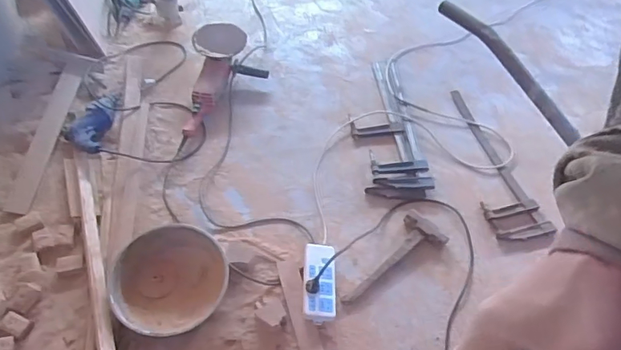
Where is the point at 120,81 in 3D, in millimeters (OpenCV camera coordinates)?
(-608, -299, 1561)

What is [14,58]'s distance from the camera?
1.535m

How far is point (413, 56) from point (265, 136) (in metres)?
0.652

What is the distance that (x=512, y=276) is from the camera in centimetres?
126.6

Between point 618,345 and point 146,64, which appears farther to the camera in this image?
point 146,64

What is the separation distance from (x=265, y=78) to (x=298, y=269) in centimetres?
69.2

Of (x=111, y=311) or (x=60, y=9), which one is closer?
(x=111, y=311)

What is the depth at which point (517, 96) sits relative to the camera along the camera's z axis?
1.630m

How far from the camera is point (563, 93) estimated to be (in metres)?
1.730

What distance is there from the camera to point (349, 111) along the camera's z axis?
157.6 cm

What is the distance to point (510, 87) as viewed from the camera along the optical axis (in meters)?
1.648

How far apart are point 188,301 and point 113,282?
0.625 feet

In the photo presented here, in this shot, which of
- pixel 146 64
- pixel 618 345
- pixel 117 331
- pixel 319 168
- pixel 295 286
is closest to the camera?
pixel 618 345

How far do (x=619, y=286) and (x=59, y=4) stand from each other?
1602mm

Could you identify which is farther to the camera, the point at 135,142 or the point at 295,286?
the point at 135,142

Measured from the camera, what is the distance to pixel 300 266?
1.258 metres

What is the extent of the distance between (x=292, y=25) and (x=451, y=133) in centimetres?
72.1

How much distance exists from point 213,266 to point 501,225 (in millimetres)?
800

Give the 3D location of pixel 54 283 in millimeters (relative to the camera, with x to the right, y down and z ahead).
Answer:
(-611, 260, 1165)

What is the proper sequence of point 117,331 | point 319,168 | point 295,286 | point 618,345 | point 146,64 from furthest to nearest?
point 146,64 → point 319,168 → point 295,286 → point 117,331 → point 618,345

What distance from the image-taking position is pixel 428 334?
117.6cm

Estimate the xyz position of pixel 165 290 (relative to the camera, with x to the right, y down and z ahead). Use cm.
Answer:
(-35.6, 28.3, 120.0)

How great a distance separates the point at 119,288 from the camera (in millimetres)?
1133
